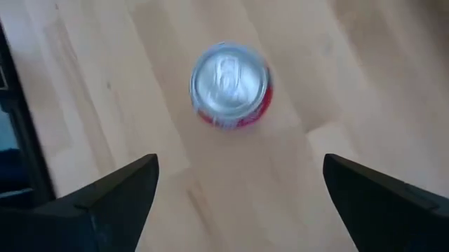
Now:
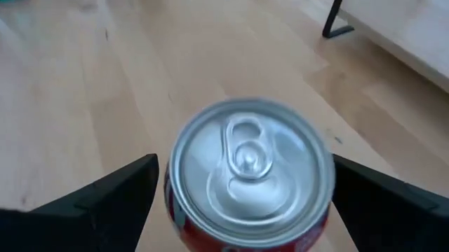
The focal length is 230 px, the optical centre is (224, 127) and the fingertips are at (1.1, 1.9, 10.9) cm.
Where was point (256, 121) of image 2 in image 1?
[234, 58]
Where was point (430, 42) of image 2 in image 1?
out of view
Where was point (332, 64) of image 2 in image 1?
out of view
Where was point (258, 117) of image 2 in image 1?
[235, 56]
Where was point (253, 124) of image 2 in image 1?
[233, 59]
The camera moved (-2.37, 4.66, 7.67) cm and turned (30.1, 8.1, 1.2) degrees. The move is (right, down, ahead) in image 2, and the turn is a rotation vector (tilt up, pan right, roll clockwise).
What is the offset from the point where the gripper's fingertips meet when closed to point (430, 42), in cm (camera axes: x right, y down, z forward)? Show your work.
In image 1: out of view, so can't triangulate
Depth by eye ≈ 23.9 cm
Right of the camera ≈ 21.7 cm
Down from the camera ≈ -9.0 cm
From the fingertips = (right, down, depth) - fingertips = (21.7, -9.0, 23.9) - (1.1, 1.9, 10.9) = (20.6, -10.9, 13.0) cm
Between the fingers? no
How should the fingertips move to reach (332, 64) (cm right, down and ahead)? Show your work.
In image 1: out of view, so can't triangulate
Depth by eye ≈ 28.8 cm
Right of the camera ≈ 13.7 cm
Down from the camera ≈ -8.0 cm
From the fingertips = (right, down, depth) - fingertips = (13.7, -8.0, 28.8) - (1.1, 1.9, 10.9) = (12.6, -9.9, 17.9) cm
Between the fingers? no
